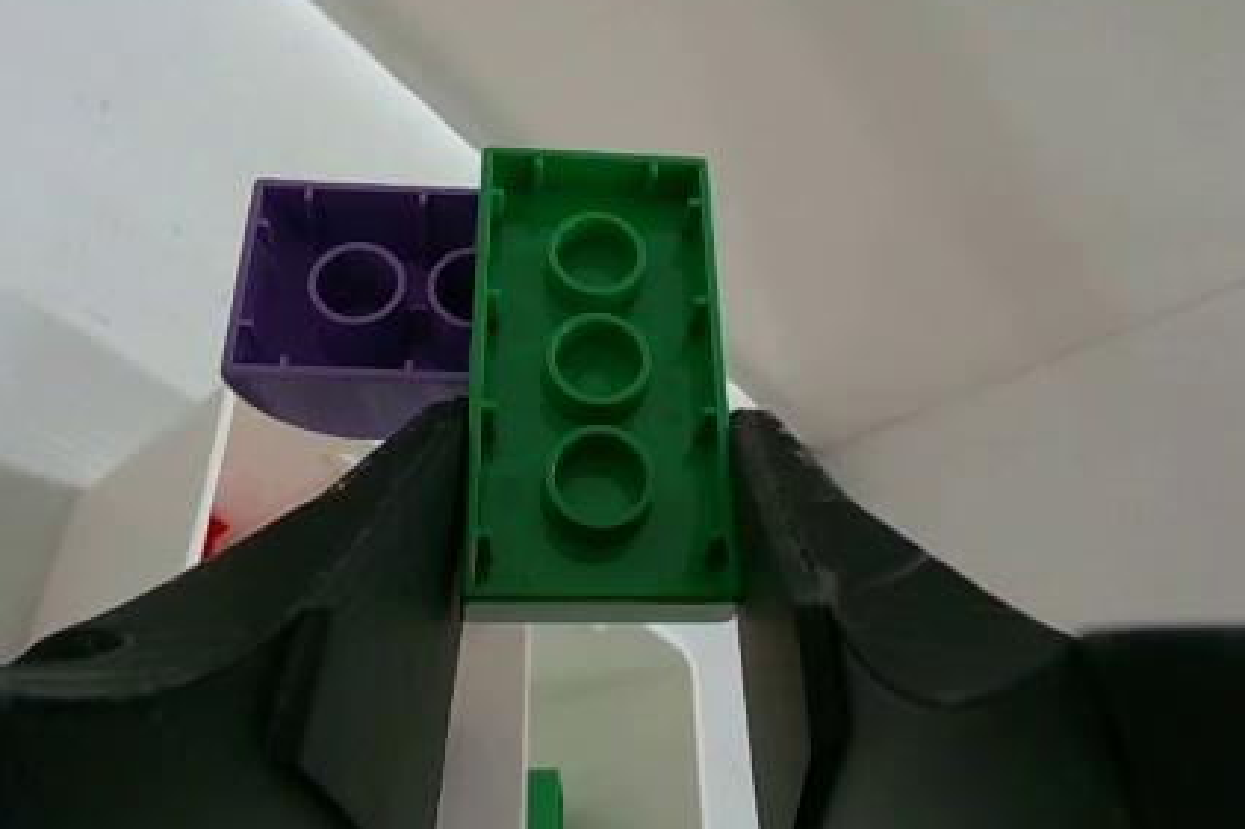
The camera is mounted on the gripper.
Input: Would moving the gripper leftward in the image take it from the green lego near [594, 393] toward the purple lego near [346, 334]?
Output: yes
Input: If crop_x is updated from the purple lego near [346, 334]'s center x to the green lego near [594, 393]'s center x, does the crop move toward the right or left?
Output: right
